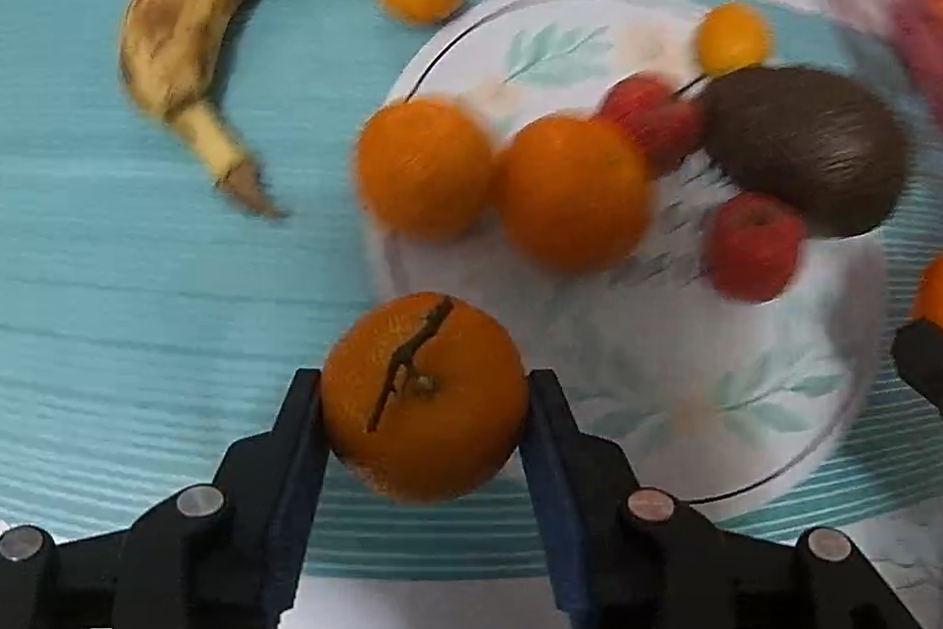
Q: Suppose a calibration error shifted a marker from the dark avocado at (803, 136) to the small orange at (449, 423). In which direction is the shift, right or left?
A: left
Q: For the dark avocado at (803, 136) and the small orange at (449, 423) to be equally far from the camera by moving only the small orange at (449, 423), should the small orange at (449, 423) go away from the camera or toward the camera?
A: away from the camera
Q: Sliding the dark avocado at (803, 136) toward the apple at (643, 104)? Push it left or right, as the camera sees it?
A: left
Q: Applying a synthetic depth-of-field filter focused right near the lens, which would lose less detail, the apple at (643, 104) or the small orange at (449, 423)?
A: the small orange
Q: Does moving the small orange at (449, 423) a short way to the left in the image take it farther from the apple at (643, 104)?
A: yes
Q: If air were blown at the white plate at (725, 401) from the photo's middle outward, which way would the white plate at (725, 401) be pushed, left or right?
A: right
